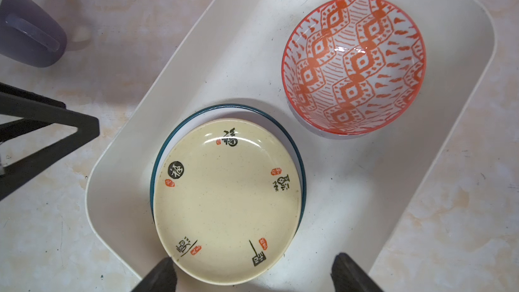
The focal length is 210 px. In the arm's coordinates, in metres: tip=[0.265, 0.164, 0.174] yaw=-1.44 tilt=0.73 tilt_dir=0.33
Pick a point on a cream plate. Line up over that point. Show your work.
Cream plate: at (228, 185)
Spot straight below the gripper: (273, 231)
Gap right in the image ≈ -0.048 m
Gap up in the image ≈ 0.043 m
Image right, in the arm's axes = (cos(yaw), sin(yaw)) = (cos(-1.44), sin(-1.44)) = (0.130, -0.991)
Image up, in the arm's axes = (-sin(yaw), cos(yaw)) = (0.991, 0.130)
Move = gap right * image right + gap up * image up = -0.048 * (0.130, -0.991) + 0.043 * (0.991, 0.130) = (0.036, 0.053) m
Target = tip + move = (0.265, 0.164) + (0.036, 0.053) = (0.301, 0.217) m
Length of the move = sqrt(0.036^2 + 0.053^2) = 0.064 m
Lined up before moving (within 0.02 m)? 0.064 >= 0.02, so no
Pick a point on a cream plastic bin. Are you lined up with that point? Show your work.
Cream plastic bin: at (366, 173)
Spot straight below the gripper: (273, 231)
Gap right in the image ≈ 0.107 m
Gap up in the image ≈ 0.055 m
Image right, in the arm's axes = (cos(yaw), sin(yaw)) = (cos(-1.44), sin(-1.44)) = (0.130, -0.991)
Image up, in the arm's axes = (-sin(yaw), cos(yaw)) = (0.991, 0.130)
Move = gap right * image right + gap up * image up = 0.107 * (0.130, -0.991) + 0.055 * (0.991, 0.130) = (0.068, -0.099) m
Target = tip + move = (0.265, 0.164) + (0.068, -0.099) = (0.333, 0.065) m
Length of the move = sqrt(0.068^2 + (-0.099)^2) = 0.120 m
Lined up (within 0.02 m)? 0.120 >= 0.02, so no
